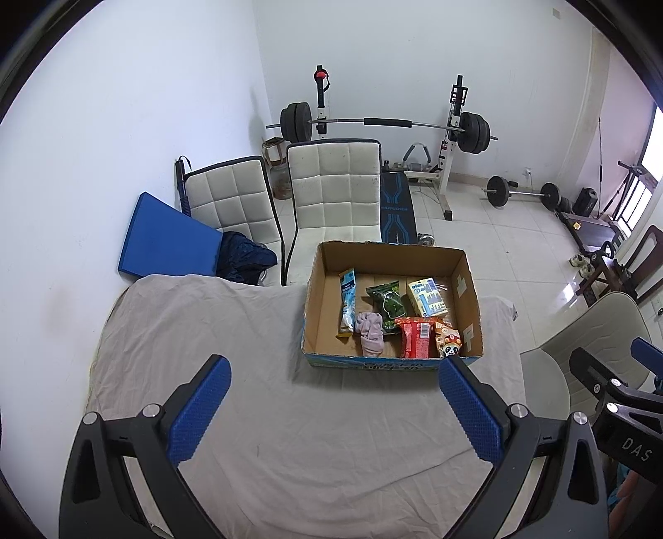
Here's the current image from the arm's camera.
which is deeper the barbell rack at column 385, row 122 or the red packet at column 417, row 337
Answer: barbell rack
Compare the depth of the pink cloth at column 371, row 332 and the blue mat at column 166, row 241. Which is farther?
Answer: blue mat
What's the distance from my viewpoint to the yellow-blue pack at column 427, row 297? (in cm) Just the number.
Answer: 51.5
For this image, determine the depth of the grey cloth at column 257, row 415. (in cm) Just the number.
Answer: 43.6
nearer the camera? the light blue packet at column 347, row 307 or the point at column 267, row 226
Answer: light blue packet at column 347, row 307
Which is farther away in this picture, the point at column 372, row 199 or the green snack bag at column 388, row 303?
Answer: point at column 372, row 199
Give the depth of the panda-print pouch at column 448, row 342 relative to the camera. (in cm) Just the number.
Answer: 46.0
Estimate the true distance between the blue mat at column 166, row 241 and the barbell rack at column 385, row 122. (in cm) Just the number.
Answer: 150.2
